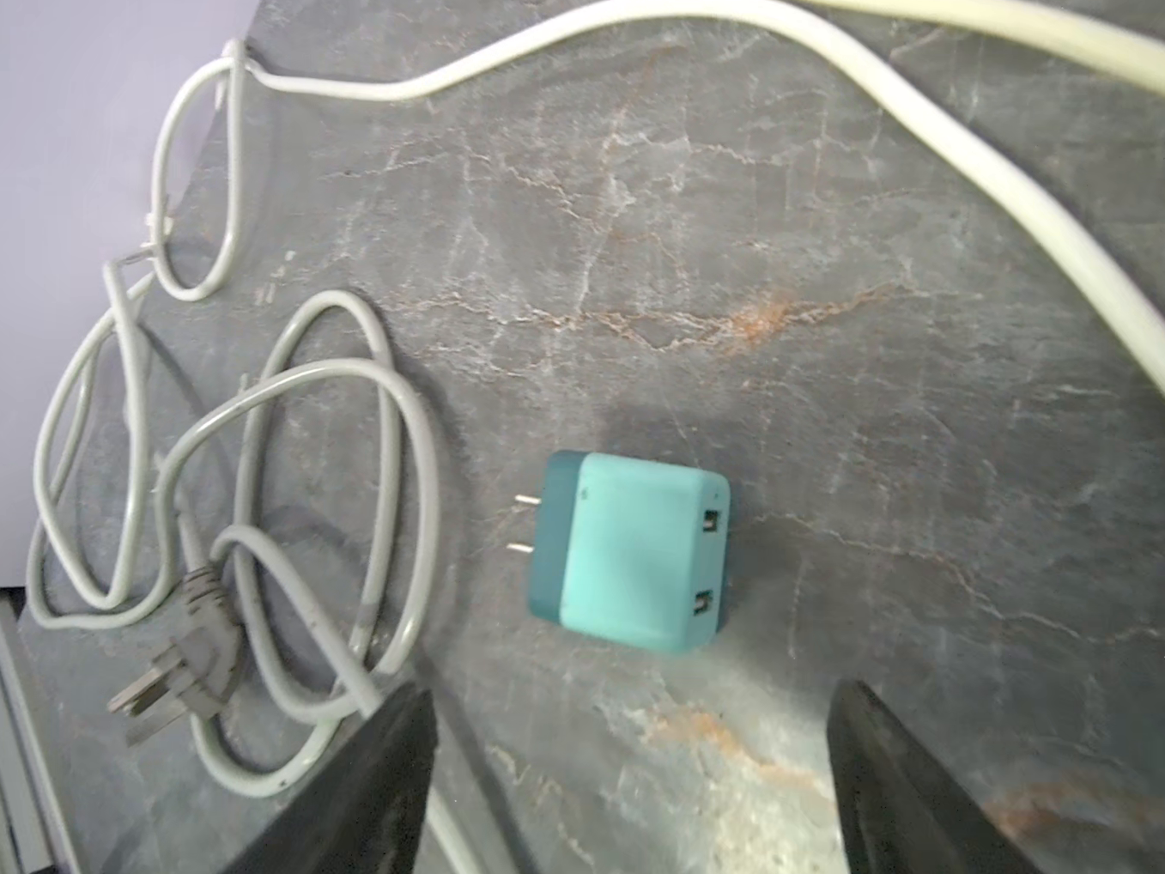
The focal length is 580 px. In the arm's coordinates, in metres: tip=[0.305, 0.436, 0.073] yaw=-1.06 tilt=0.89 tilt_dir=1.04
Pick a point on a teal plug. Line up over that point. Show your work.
Teal plug: at (629, 520)
Where the gripper would land: (749, 660)
Error right in the image ≈ -0.018 m
Error up in the image ≈ 0.031 m
Image right, in the arm's axes = (cos(yaw), sin(yaw)) = (cos(-1.06), sin(-1.06)) = (0.489, -0.872)
Image up, in the arm's axes = (-sin(yaw), cos(yaw)) = (0.872, 0.489)
Move = error right × image right + error up × image up = -0.018 × (0.489, -0.872) + 0.031 × (0.872, 0.489) = (0.018, 0.031) m
New position = tip + move = (0.305, 0.436) + (0.018, 0.031) = (0.323, 0.467) m
Distance to move = √(0.018² + 0.031²) = 0.036 m
Lined up before the move (within 0.02 m)? 0.036 ≥ 0.02, so no
